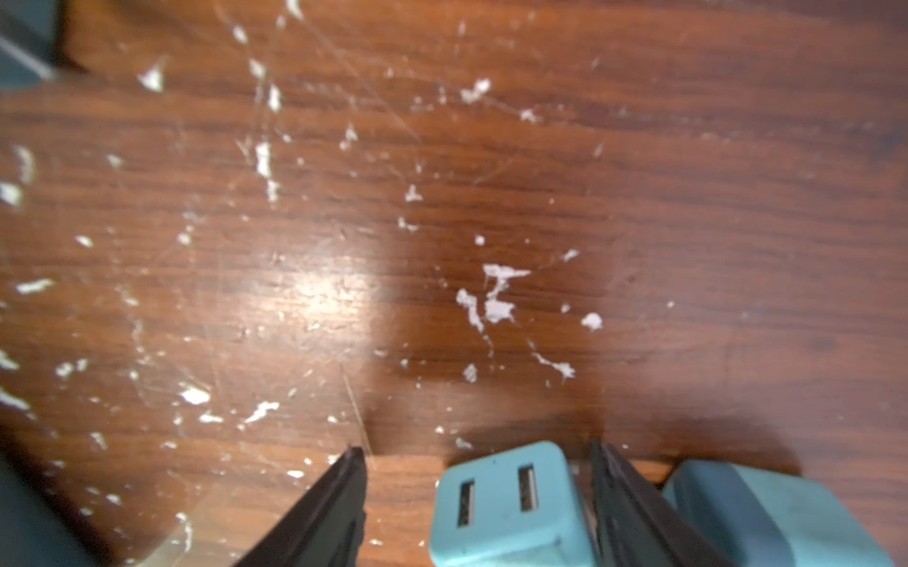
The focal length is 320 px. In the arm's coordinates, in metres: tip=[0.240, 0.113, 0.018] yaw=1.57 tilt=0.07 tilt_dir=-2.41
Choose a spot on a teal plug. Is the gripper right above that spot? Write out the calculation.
Teal plug: pixel (509, 504)
Spot straight below the gripper: (466, 466)
Offset right in the picture ≈ 0.012 m
Offset up in the picture ≈ 0.000 m
Picture right, in the arm's axes = (cos(yaw), sin(yaw)) = (cos(1.57), sin(1.57)) = (0.001, 1.000)
Picture up, in the arm's axes = (-sin(yaw), cos(yaw)) = (-1.000, 0.001)
Move = offset right × picture right + offset up × picture up = 0.012 × (0.001, 1.000) + 0.000 × (-1.000, 0.001) = (0.000, 0.012) m
Goal = tip + move = (0.240, 0.113) + (0.000, 0.012) = (0.240, 0.125) m
Distance to move = √(0.000² + 0.012²) = 0.012 m
Lined up (within 0.02 m)? 0.012 < 0.02, so yes
